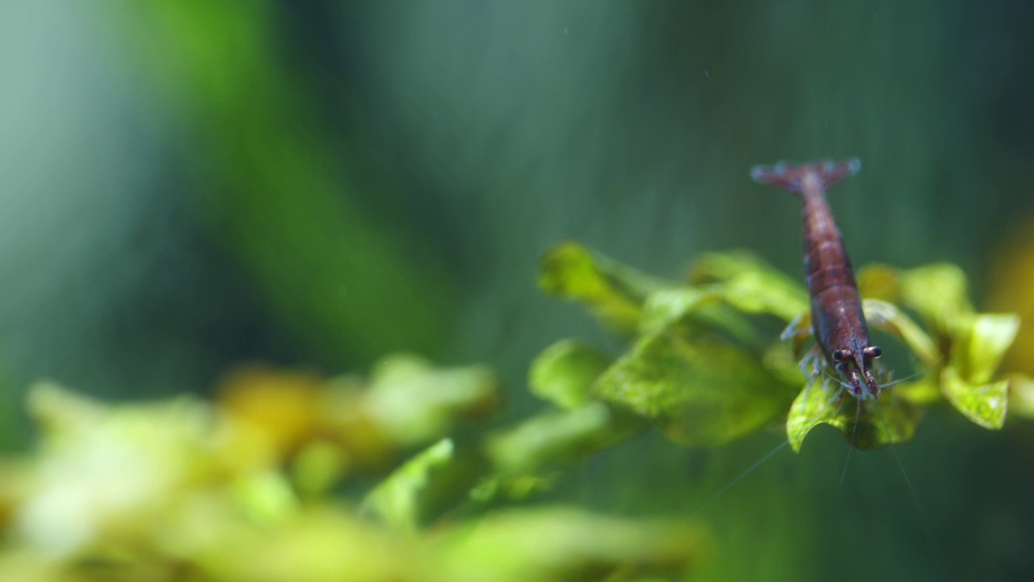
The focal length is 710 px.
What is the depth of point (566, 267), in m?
0.060
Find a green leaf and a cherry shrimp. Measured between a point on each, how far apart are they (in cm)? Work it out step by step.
Green leaf: pixel (695, 390), depth ≈ 5.1 cm
Cherry shrimp: pixel (830, 298), depth ≈ 5.3 cm
Difference across the image ≈ 1.3 cm
Depth difference = 5.3 - 5.1 = 0.2 cm
Distance = √(difference across the image² + depth difference²) = √(1.3² + 0.2²) = 1.3 cm
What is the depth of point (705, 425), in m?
0.050
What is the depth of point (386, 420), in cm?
7.6
